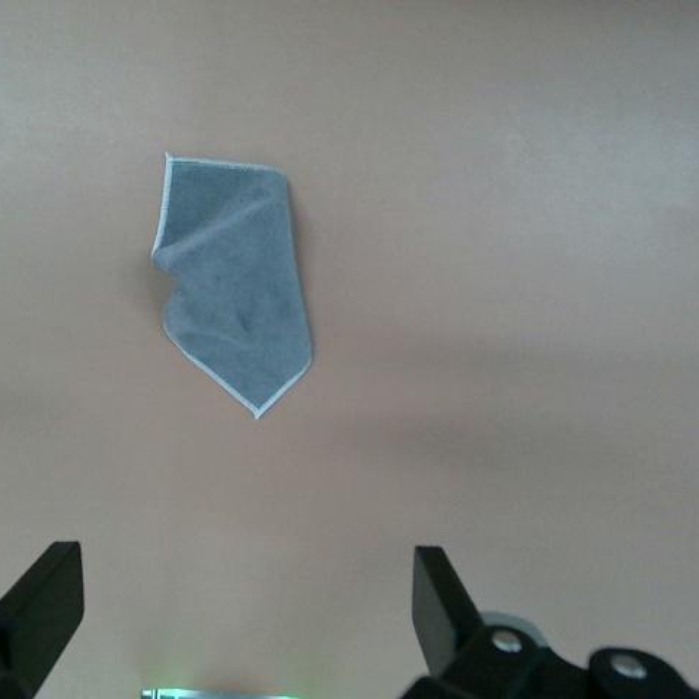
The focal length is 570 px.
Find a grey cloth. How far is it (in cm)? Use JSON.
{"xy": [233, 312], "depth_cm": 54.6}
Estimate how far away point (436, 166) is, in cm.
53.4
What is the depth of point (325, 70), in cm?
50.9
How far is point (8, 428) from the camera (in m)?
0.583
